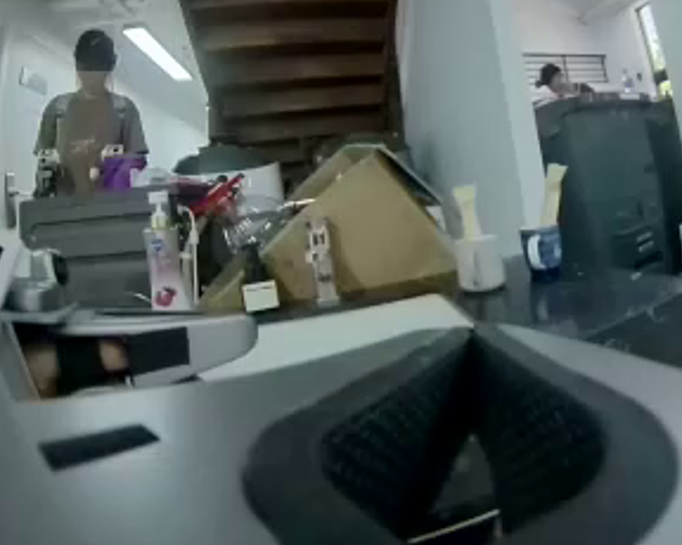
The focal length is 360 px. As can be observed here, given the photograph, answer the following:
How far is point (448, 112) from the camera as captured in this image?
1.539 m

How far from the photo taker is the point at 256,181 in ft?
5.548

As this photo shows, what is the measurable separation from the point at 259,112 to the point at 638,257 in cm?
239.4

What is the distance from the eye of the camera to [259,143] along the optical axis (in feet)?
8.563

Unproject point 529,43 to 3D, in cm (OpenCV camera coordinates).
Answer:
(283.9, -355.7, 430.4)

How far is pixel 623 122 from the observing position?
3.287 feet

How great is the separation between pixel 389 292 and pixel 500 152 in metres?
0.698

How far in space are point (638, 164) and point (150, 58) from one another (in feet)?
12.386

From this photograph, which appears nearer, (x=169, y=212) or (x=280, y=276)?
(x=280, y=276)

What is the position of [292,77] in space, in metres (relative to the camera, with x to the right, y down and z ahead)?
(-0.378, -1.197, 2.139)

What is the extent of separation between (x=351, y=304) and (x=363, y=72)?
194.9 centimetres

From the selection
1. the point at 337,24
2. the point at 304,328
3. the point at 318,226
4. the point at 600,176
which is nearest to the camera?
the point at 304,328

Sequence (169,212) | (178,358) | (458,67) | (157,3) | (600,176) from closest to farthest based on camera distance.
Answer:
1. (178,358)
2. (169,212)
3. (600,176)
4. (458,67)
5. (157,3)

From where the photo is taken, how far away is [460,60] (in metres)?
1.242

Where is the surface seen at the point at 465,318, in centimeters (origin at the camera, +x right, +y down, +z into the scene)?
(16.6, 7.0, 49.4)

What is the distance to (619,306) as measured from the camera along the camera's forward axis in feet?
1.207

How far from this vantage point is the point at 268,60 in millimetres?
2105

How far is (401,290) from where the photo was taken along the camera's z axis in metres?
0.767

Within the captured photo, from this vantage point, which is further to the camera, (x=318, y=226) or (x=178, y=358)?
(x=318, y=226)

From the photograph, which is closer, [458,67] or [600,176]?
[600,176]

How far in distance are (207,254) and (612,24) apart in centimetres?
664.6

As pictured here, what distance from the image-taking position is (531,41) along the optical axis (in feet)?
14.029

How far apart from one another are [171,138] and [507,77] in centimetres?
374.8
